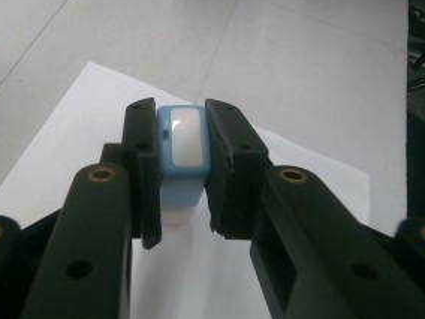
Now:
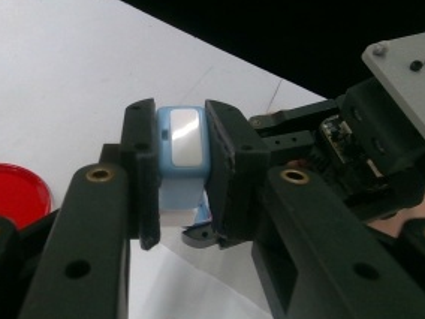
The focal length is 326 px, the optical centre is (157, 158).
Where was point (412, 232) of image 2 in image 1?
on the gripper
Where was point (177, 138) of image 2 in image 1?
moved
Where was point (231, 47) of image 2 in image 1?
out of view
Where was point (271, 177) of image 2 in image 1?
on the gripper
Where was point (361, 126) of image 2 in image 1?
moved
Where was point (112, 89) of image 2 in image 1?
out of view
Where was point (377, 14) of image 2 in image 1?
out of view
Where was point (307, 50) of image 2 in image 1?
out of view
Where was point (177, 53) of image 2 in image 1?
out of view
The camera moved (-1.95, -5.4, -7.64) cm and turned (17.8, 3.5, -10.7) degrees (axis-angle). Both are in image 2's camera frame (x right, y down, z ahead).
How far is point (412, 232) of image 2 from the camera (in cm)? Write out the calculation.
Same point in image 1: it moves with the camera, so can't triangulate
Depth ≈ 6.2 cm
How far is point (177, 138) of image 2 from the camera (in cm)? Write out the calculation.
Same point in image 1: it moved, so can't triangulate
Depth ≈ 10.4 cm
